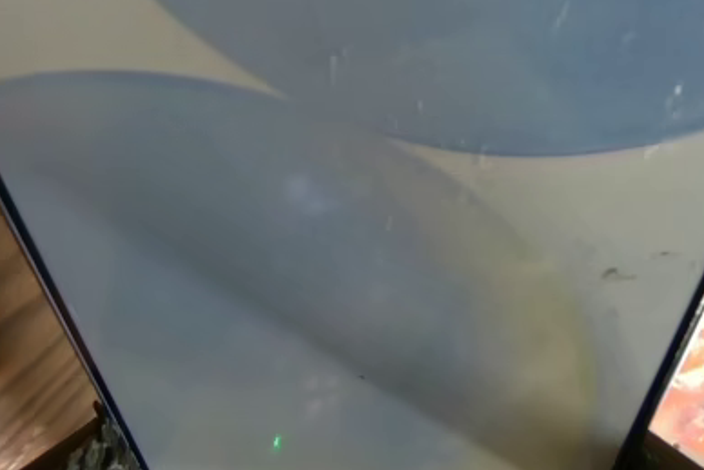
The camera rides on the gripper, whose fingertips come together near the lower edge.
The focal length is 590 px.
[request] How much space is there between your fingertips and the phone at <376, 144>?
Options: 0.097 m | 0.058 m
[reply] 0.058 m
